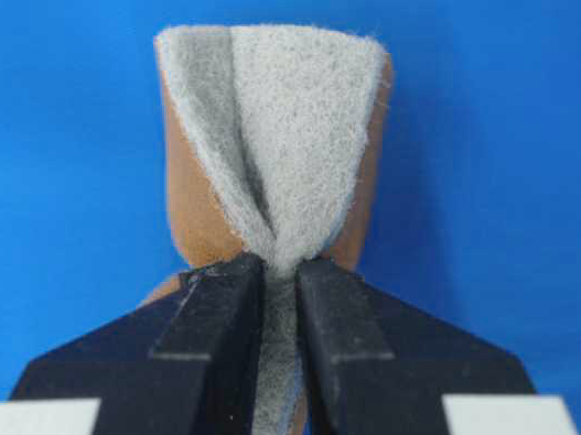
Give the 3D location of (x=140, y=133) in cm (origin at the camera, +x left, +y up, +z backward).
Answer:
(4.1, 2.3, -19.5)

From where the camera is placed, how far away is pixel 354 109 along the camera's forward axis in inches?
6.22

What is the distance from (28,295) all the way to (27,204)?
0.024m

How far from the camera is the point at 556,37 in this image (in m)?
0.197

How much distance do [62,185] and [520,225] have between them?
0.123 m

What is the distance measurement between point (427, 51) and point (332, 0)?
0.098 feet

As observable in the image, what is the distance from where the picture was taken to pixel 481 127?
195 mm

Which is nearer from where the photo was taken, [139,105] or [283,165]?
[283,165]

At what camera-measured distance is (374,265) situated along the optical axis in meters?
0.186

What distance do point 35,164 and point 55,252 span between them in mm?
25

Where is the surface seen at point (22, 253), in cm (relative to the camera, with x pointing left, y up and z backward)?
(7.0, -1.0, -18.7)

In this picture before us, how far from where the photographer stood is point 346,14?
201mm

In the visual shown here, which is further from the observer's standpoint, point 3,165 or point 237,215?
point 3,165

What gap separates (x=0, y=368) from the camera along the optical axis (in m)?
0.184

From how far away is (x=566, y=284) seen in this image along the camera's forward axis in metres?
0.186

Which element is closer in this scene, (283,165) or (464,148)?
(283,165)

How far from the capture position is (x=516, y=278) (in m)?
0.187

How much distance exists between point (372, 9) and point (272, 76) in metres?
0.054

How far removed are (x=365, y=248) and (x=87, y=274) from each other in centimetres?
7.3

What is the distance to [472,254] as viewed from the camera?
18.8cm

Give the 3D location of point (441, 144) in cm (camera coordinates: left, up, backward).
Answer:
(-4.1, 2.0, -19.4)
